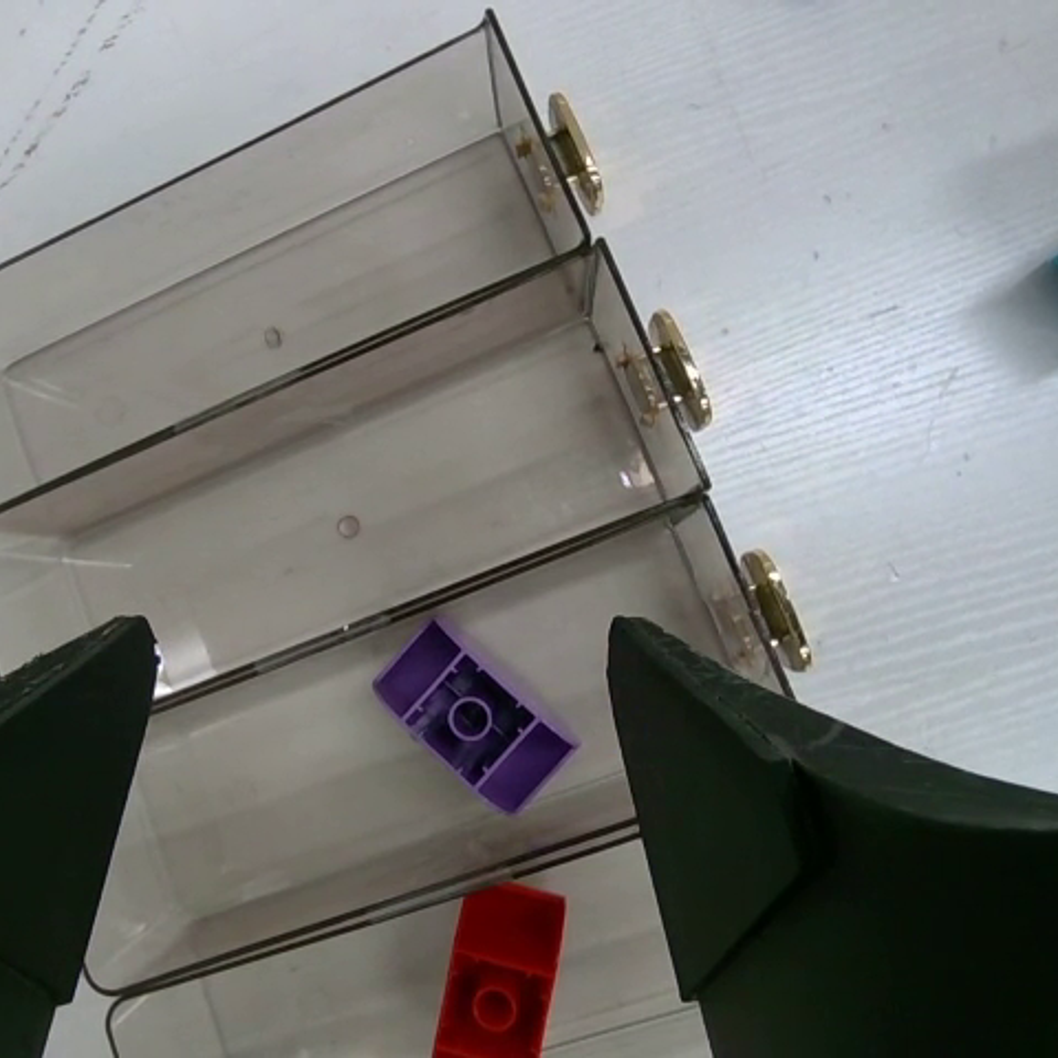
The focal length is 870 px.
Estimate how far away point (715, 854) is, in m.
0.097
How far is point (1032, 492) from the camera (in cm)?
28.0
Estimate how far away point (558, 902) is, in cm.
27.2
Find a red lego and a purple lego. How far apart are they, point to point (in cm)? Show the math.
Red lego: at (505, 948), depth: about 26.0 cm
Purple lego: at (441, 693), depth: about 27.5 cm
Offset in the image plane: about 7.8 cm
Depth offset = 27.5 - 26.0 = 1.5 cm
Distance = sqrt(offset in the image plane^2 + depth offset^2) = sqrt(7.8^2 + 1.5^2) = 7.9 cm
